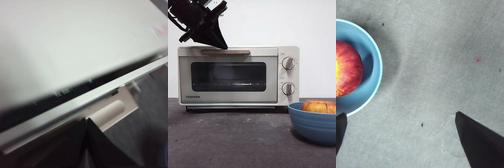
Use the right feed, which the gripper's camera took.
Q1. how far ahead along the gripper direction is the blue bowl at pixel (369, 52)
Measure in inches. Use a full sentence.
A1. Along where the gripper points, the separation between its tips and the blue bowl at pixel (369, 52) is 5 in.

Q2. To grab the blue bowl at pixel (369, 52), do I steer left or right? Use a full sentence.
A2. For alignment with the blue bowl at pixel (369, 52), the direction of travel is left.

